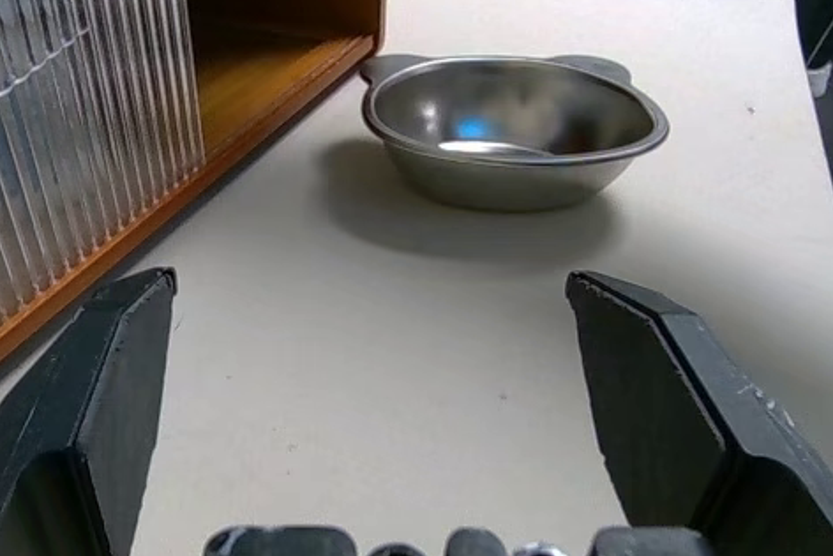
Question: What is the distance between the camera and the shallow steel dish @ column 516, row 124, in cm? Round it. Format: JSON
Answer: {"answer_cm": 38}

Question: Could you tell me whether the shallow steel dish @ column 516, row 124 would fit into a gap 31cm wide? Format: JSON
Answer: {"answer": true}

